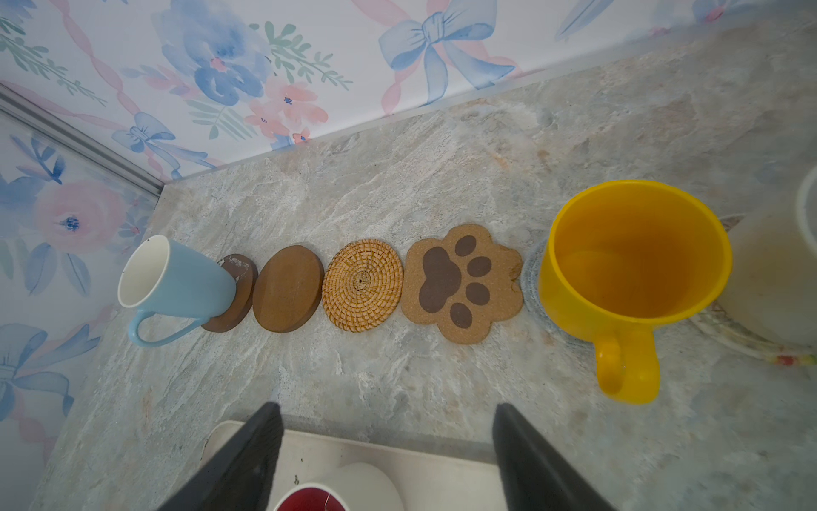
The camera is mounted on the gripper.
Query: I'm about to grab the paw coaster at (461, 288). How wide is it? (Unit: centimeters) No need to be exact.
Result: 11 cm
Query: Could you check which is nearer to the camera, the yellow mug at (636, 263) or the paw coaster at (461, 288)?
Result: the yellow mug
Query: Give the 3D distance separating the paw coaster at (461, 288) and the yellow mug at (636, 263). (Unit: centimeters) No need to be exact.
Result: 14 cm
